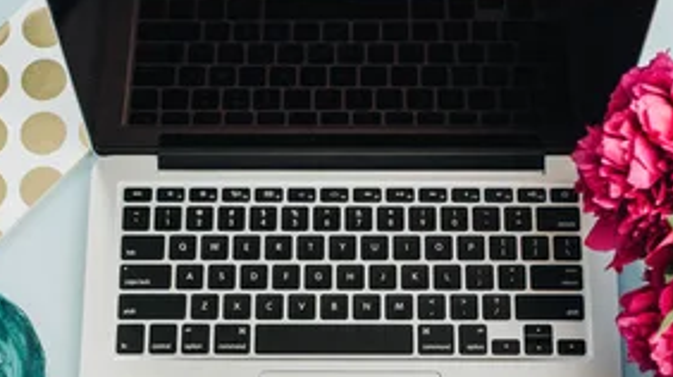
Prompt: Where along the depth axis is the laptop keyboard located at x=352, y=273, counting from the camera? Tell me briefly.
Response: Its depth is about 88.6 centimetres.

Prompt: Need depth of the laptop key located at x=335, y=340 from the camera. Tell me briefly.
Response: Around 88.0 centimetres.

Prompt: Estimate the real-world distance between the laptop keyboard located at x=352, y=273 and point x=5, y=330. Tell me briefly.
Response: 20.6 centimetres or so.

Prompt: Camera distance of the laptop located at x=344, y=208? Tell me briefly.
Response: Maybe 89.4 centimetres.

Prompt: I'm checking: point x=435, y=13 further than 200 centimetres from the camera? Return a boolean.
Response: false

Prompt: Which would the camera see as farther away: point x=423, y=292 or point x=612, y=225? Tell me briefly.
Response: Point x=423, y=292, it's more distant.

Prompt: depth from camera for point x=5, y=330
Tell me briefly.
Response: 89.5 centimetres from the camera.

